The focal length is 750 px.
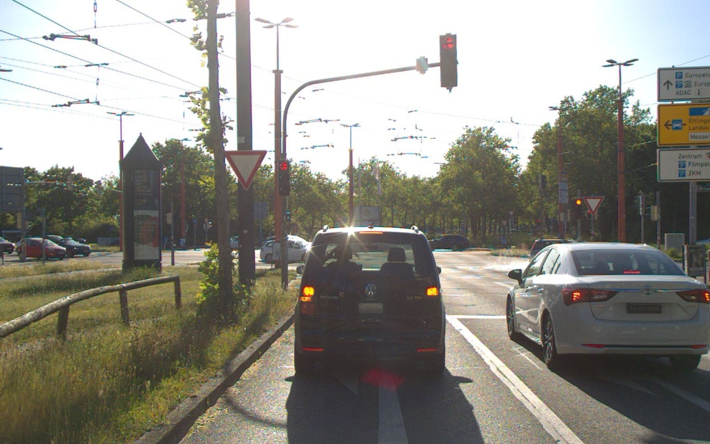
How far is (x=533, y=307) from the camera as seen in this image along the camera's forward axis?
33.2 feet

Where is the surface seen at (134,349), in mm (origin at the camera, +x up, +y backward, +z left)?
(-1270, -7879, 2303)

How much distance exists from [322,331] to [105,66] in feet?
53.9

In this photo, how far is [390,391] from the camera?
24.8ft

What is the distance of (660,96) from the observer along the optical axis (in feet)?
73.0

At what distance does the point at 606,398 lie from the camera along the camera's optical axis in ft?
24.2

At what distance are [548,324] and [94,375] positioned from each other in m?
5.46

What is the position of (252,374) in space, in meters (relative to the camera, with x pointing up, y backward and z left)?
(-1.62, -8.37, 1.14)

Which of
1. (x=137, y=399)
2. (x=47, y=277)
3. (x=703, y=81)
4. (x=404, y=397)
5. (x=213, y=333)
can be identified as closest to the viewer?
(x=137, y=399)

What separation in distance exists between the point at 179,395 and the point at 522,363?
14.5ft

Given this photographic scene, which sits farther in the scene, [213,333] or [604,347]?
[213,333]

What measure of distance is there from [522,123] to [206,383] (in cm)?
2924

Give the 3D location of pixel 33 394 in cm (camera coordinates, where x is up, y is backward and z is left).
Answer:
(-115, -529, 225)

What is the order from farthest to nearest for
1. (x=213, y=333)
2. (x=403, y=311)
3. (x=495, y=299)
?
(x=495, y=299)
(x=213, y=333)
(x=403, y=311)

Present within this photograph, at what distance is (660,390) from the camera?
7.57m

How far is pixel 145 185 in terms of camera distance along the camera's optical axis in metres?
30.1

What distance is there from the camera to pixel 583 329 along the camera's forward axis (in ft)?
26.7

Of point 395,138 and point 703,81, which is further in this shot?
point 395,138

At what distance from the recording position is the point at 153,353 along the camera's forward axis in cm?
819

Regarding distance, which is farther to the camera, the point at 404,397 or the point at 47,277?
the point at 47,277

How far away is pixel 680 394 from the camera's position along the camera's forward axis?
24.1 feet

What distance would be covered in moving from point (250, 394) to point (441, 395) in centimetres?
188

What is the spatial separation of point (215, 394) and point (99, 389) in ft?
3.46
